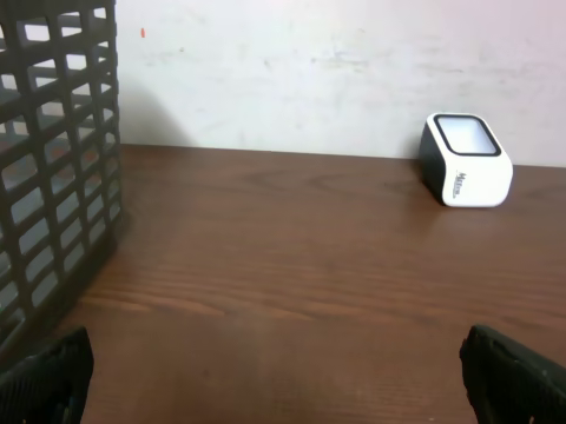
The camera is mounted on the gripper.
How far apart, point to point, are pixel (497, 148) and pixel (190, 218), in mm? -> Roughly 389 mm.
From this vantage point, how far off is pixel (77, 156), in mm? -> Roughly 275 mm.
Please estimate how far pixel (60, 94) lies from pixel (414, 382). In mm, please. -> Roughly 308 mm.
Give me the difference in range between pixel (146, 231) and pixel (414, 382), the first being farther. In mm, please. -> Roughly 132 mm.
